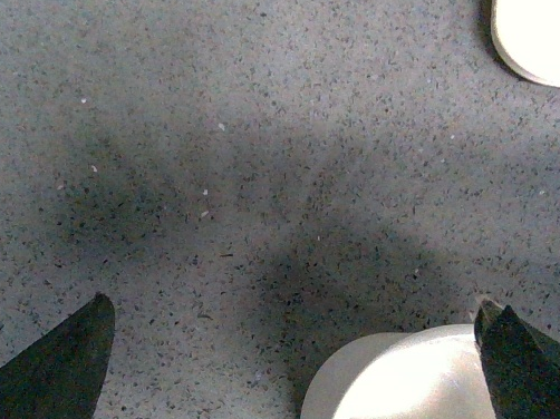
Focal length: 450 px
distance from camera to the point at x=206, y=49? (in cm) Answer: 24.8
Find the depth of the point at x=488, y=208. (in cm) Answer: 23.1
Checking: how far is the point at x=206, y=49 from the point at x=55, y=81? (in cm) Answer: 8.5
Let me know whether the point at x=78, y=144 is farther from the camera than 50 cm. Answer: no
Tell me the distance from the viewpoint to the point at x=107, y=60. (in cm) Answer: 24.2
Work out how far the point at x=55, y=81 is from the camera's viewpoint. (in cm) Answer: 23.5
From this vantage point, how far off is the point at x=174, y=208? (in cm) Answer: 21.8
